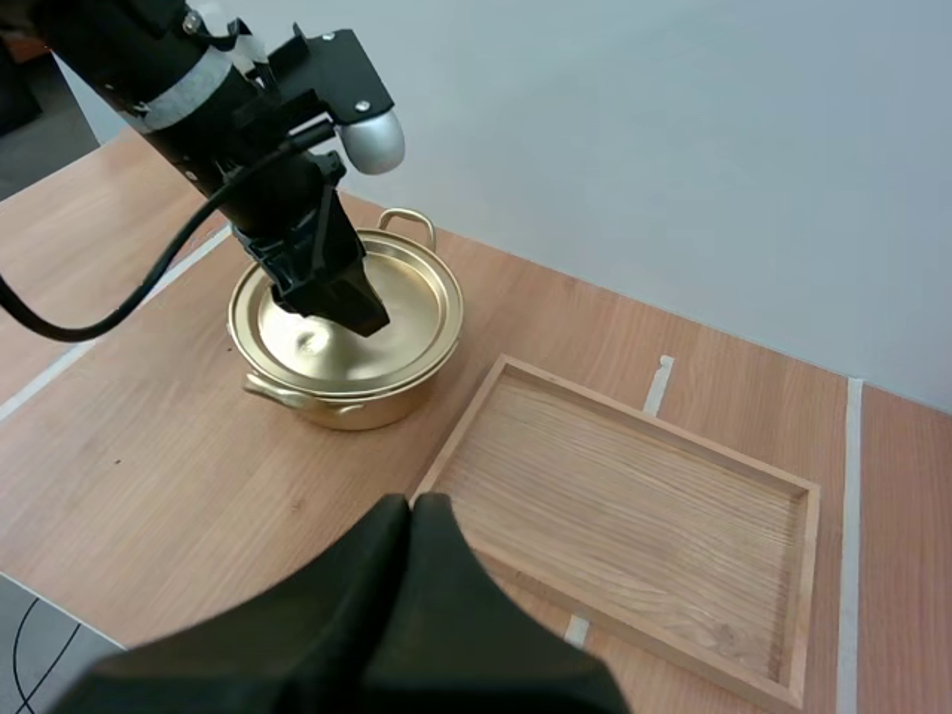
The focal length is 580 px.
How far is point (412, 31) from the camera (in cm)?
47.0
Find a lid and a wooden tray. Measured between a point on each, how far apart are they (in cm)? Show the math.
Lid: at (313, 356), depth ~ 39.8 cm
Wooden tray: at (665, 536), depth ~ 40.2 cm
Gap in the image plane ~ 27.6 cm
Depth gap = 40.2 - 39.8 = 0.4 cm
Distance = sqrt(gap in the image plane**2 + depth gap**2) = sqrt(27.6**2 + 0.4**2) = 27.6 cm
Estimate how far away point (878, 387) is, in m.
0.516
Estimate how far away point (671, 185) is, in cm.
46.8
